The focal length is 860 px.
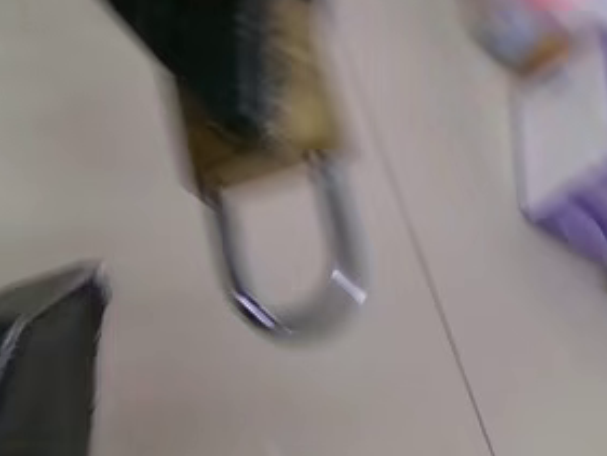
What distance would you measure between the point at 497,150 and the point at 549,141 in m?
0.027

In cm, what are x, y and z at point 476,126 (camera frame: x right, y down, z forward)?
(9.1, -5.3, 45.5)

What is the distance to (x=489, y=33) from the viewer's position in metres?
0.499

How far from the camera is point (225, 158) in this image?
0.128 metres

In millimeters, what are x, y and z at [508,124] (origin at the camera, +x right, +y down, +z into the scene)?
(114, -57, 479)

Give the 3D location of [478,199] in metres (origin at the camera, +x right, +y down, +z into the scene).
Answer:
(0.085, -0.013, 0.418)

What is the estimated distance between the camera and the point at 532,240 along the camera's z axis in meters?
0.431

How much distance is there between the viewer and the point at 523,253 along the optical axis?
0.417 m

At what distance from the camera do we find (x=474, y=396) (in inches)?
12.92

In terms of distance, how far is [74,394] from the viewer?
0.084 meters

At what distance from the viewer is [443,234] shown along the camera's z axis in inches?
15.01

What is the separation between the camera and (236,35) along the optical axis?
11.8 cm

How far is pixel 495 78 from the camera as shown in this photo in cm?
49.8
